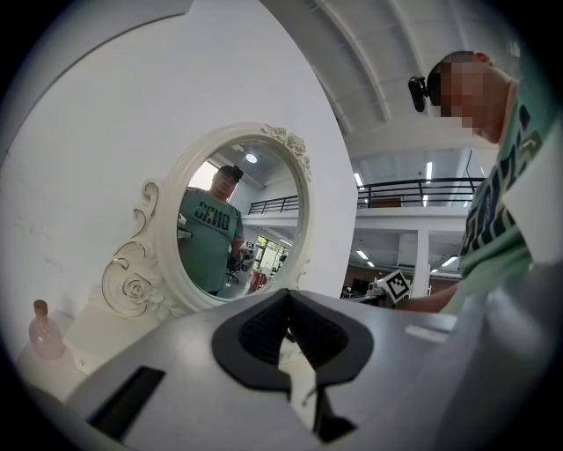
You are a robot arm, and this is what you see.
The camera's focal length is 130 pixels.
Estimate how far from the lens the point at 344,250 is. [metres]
1.00 m
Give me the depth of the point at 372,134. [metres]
3.66 m
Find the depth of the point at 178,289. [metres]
0.24 m
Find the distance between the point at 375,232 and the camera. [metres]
3.11 m
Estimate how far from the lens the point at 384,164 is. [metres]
3.88 m
